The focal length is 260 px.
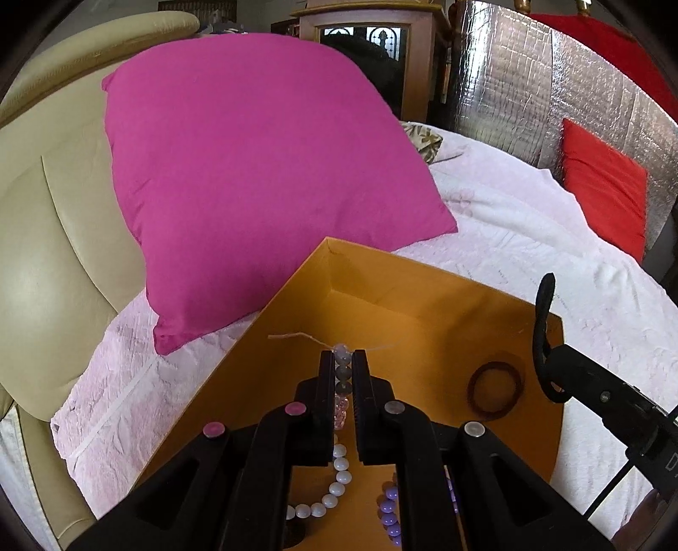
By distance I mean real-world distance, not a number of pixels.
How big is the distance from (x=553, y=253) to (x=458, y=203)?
192 mm

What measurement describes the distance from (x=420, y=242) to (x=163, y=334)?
304 millimetres

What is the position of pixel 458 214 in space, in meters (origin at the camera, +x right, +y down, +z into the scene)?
(0.201, -0.128, 0.390)

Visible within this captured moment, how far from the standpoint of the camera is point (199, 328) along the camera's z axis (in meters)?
0.195

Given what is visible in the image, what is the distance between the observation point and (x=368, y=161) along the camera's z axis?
23.9 centimetres

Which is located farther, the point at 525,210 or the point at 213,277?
the point at 525,210

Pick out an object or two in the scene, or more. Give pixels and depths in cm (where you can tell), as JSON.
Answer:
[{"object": "cream headboard", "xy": [51, 237]}, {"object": "red cushion", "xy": [602, 186]}, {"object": "white bead bracelet", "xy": [344, 477]}, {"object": "silver foil panel", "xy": [508, 76]}, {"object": "magenta pillow", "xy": [254, 170], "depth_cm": 17.7}, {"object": "open orange box", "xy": [406, 292], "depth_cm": 20.6}]

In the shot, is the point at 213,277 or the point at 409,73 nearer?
the point at 213,277

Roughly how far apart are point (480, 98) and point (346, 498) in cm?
101.7

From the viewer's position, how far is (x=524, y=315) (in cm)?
15.7

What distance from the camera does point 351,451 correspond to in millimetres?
146

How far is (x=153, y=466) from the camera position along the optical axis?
9.0cm

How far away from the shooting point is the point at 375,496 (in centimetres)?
12.4

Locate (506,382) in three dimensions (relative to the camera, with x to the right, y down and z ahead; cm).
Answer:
(13.6, 7.4, 17.0)

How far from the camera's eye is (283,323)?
18.3cm

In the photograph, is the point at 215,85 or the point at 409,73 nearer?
the point at 215,85

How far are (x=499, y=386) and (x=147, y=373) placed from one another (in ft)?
0.990

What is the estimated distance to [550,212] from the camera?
356mm
